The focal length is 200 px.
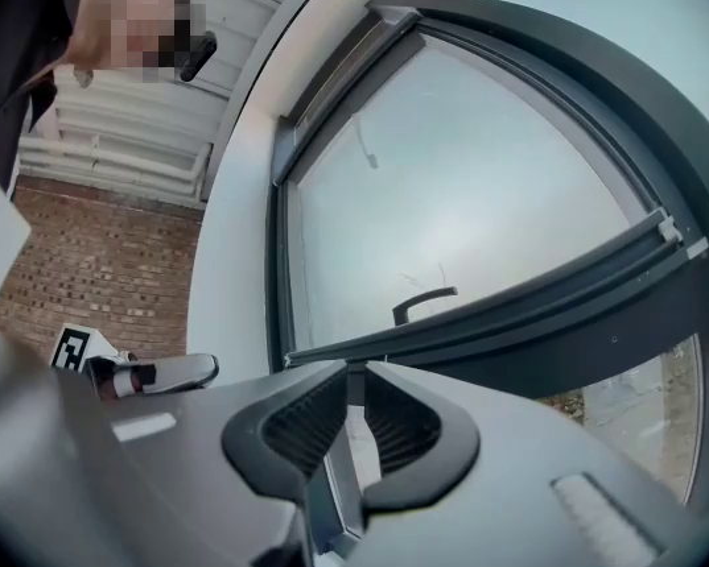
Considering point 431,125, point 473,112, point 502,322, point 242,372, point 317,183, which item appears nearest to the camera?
point 502,322

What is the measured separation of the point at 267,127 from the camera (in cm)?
93.6

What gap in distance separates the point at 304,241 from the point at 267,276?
0.604 ft

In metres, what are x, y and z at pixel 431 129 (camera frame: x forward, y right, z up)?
(0.341, 0.168, 0.333)

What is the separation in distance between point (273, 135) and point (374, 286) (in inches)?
45.86

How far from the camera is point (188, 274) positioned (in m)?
1.337

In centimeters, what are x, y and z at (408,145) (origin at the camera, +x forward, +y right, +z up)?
(38.5, 12.6, 31.7)

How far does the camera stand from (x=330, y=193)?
0.609m

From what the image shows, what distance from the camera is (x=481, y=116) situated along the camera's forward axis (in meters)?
0.258

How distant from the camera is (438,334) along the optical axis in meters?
0.253

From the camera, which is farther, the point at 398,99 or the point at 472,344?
the point at 398,99

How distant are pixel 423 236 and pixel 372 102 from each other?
51.7cm

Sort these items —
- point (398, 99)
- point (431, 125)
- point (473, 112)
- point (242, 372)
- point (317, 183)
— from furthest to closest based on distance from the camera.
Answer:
point (317, 183) > point (242, 372) > point (398, 99) > point (431, 125) > point (473, 112)

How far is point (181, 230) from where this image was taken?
1374 mm

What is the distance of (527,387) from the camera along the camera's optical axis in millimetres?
168

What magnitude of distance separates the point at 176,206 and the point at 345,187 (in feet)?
6.057

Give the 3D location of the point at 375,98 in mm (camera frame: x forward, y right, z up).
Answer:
(479, 66, 594)

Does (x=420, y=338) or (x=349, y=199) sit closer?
(x=420, y=338)

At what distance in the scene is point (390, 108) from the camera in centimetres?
43.2

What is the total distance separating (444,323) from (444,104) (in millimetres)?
457

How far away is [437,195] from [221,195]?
76.4cm

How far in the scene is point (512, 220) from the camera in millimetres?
238

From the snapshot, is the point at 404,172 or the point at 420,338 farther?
the point at 404,172
